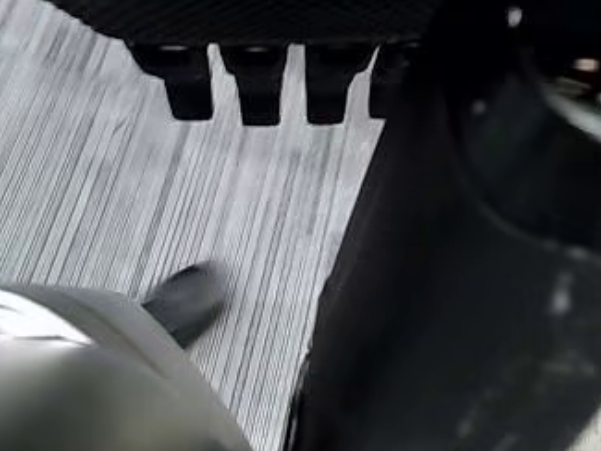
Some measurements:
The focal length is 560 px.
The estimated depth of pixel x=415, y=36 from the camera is 8.0 centimeters.
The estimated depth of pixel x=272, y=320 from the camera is 64.5 centimeters.
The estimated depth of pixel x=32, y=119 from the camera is 66.9 centimeters.
